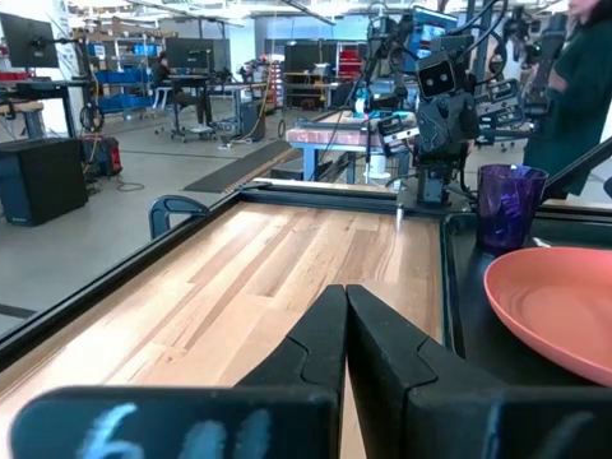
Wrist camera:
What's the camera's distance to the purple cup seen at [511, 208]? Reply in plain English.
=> Roughly 57.4 cm.
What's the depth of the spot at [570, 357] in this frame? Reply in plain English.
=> Looks like 31.7 cm.
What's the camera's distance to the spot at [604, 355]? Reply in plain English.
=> Around 37.1 cm.
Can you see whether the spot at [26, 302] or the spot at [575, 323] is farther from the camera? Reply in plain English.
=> The spot at [26, 302] lies farther out.
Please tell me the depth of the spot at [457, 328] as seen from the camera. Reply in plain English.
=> Estimated at 41.1 cm.
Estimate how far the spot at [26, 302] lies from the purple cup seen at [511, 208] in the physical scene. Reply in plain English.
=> Around 234.3 cm.
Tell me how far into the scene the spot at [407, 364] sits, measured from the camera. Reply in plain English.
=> 6.5 cm from the camera.
